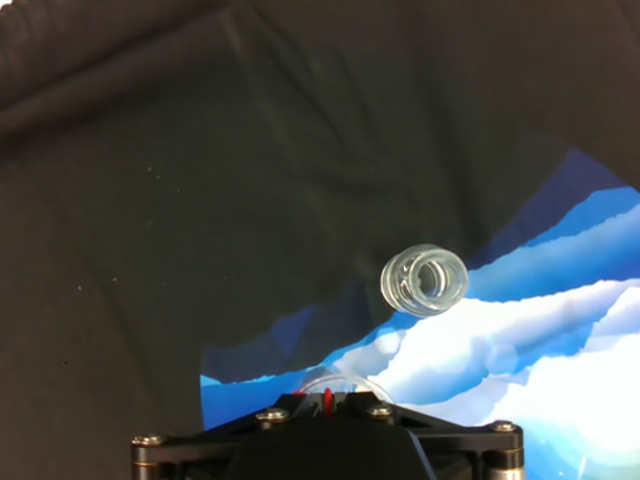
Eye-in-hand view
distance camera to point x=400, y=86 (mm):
440
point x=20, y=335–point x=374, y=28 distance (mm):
327
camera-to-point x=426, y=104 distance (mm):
440
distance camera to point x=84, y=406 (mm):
409
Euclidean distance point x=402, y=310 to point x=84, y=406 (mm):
223
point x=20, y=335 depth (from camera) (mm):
412
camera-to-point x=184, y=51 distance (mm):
433
